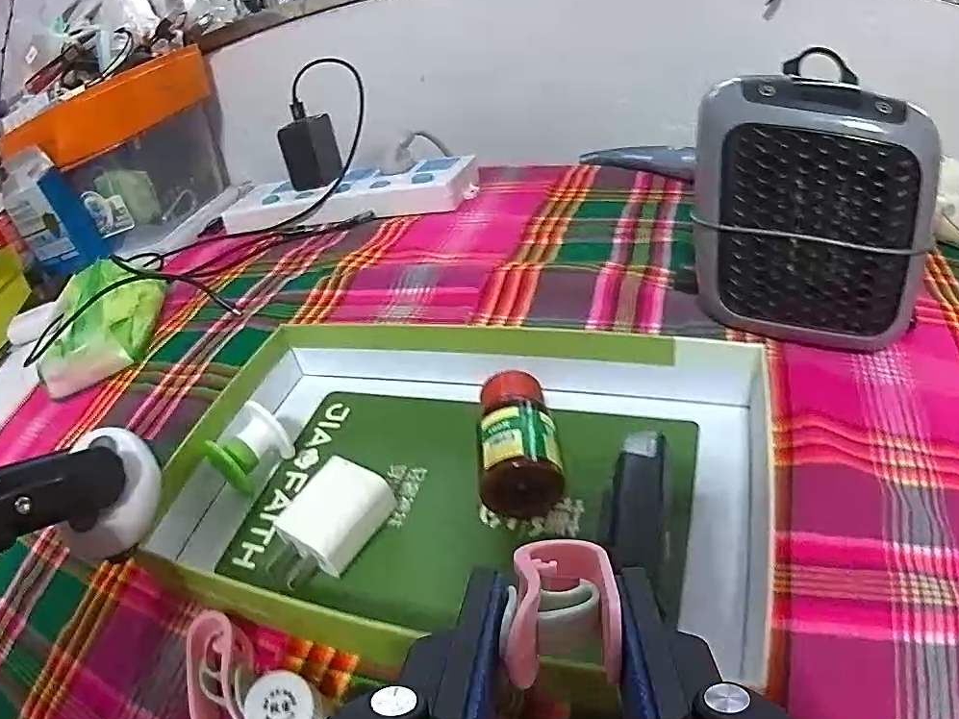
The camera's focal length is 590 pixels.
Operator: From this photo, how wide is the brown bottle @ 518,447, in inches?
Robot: 1.1 inches
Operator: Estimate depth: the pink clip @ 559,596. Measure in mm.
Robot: 115 millimetres
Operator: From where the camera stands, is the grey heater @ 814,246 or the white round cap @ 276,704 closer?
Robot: the white round cap
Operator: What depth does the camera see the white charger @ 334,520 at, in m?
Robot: 0.206 metres
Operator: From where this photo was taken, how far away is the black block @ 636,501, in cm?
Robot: 19.1 centimetres
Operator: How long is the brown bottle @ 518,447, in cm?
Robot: 6.1 centimetres
